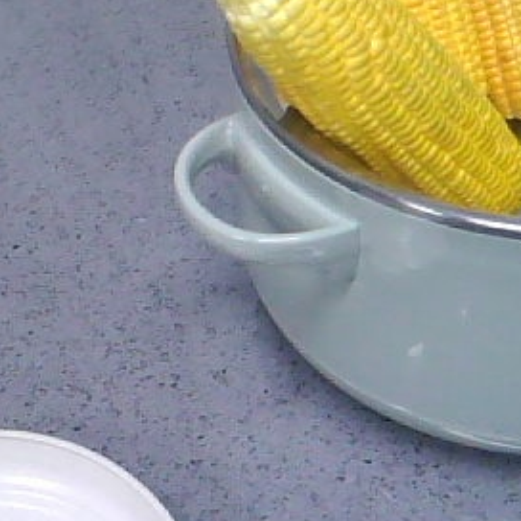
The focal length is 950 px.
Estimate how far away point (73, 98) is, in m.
0.550
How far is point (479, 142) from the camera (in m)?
0.331
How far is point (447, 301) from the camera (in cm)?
29.7
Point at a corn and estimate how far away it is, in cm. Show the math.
Position in the image: (347, 54)
Opposite edges: (294, 106), (398, 2)
Apparent span = sqrt((398 - 294)^2 + (106 - 2)^2) = 147 px
Real span ≈ 4.5 cm
Depth = focal length * real span / apparent span = 950 * 4.5 / 147 = 29.1 cm
